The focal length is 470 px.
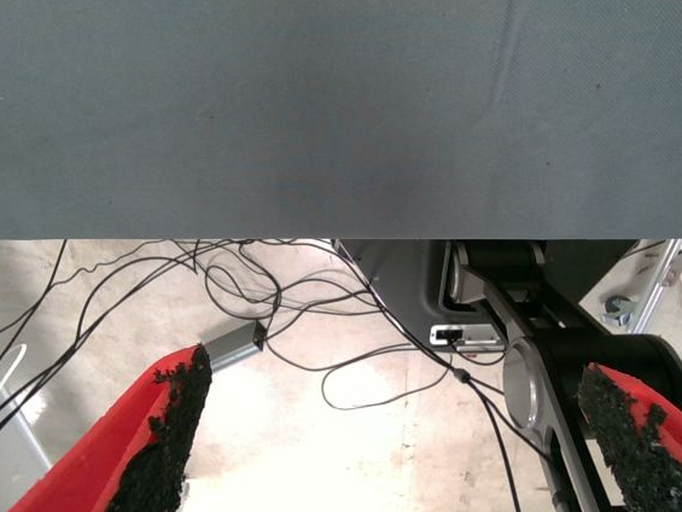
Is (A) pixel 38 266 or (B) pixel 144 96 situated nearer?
(B) pixel 144 96

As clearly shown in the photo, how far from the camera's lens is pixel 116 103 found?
206mm

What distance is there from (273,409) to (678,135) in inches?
60.35

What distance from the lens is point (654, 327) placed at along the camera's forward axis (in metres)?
1.344

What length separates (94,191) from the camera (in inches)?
9.04

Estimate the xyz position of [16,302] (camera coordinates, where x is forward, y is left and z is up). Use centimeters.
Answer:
(126.5, 86.8, -12.4)

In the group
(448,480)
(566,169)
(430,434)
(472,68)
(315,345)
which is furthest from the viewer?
(448,480)

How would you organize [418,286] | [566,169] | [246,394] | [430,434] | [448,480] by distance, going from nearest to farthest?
[566,169], [418,286], [246,394], [430,434], [448,480]

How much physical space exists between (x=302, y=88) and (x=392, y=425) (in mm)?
1583

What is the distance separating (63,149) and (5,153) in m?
0.028

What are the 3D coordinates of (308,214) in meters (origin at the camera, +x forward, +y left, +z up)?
(0.236, 0.016, 0.021)

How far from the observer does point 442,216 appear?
0.779 feet

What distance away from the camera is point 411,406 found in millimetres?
1569

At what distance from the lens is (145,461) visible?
70mm

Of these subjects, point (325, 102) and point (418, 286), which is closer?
point (325, 102)

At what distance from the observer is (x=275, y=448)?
1709 millimetres

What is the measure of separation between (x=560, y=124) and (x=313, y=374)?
4.452ft

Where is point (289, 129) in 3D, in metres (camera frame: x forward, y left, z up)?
(0.212, 0.023, 0.057)

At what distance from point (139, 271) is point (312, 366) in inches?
22.81

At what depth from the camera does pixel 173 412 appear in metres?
0.080

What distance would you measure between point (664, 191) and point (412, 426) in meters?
1.537

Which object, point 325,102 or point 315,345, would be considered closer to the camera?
point 325,102

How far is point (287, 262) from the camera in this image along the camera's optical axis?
1.238 m
